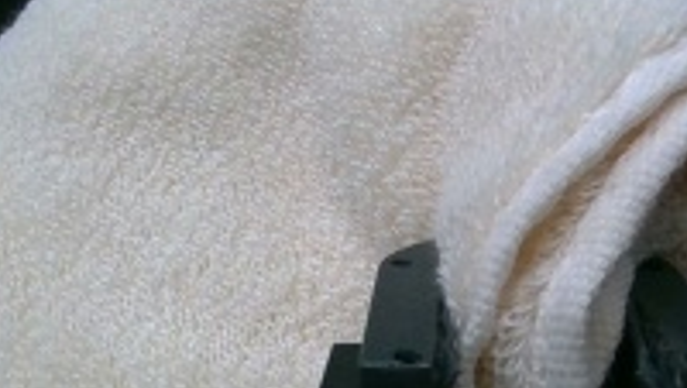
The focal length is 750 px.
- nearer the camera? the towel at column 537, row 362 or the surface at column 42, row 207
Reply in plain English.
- The towel at column 537, row 362 is nearer the lens.
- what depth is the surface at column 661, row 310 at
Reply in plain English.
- Looks like 7.6 cm.
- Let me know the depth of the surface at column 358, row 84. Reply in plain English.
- Depth: 9.9 cm.
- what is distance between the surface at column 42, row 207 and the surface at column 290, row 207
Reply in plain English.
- Straight line: 3.9 cm.
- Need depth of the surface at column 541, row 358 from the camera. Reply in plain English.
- Close to 7.0 cm.
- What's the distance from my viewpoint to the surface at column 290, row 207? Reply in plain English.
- Somewhere near 10.0 cm.
